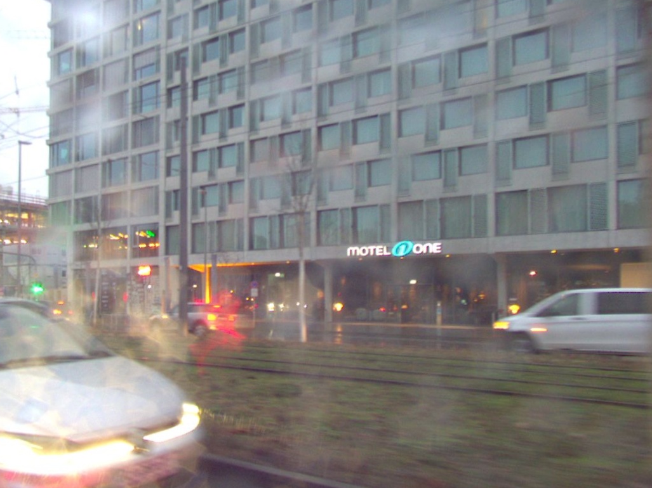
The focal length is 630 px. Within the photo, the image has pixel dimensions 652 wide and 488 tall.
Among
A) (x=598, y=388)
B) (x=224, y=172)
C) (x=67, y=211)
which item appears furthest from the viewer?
(x=67, y=211)

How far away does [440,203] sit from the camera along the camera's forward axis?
130 feet

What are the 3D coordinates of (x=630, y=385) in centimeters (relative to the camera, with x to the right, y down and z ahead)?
(435, 203, 1018)

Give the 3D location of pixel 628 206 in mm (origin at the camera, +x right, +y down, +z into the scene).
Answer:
(14520, -1731, 34809)

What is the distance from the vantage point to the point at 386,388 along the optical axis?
30.7ft

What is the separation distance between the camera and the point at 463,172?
3923cm

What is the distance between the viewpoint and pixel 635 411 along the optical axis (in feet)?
25.1

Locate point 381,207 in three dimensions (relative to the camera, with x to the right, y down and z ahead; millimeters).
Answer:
(3289, -2188, 41506)

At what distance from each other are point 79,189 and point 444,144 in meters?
37.2

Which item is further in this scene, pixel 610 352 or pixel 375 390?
pixel 610 352

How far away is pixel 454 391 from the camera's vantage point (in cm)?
897

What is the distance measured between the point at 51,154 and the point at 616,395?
64267 millimetres

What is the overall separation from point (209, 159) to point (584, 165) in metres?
25.9

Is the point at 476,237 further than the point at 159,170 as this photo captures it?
No

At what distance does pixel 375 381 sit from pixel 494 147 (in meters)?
30.1

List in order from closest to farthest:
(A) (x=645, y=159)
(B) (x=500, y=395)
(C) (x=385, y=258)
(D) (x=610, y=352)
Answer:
(B) (x=500, y=395) < (D) (x=610, y=352) < (A) (x=645, y=159) < (C) (x=385, y=258)

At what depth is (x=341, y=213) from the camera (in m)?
42.9

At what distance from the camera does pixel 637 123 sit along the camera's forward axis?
3515 cm

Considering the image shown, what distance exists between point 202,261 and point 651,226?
28.7 metres

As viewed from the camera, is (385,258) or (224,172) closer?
(385,258)

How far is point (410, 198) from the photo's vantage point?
40.4 meters

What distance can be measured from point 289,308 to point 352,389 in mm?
48888

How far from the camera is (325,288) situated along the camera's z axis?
44.9 metres
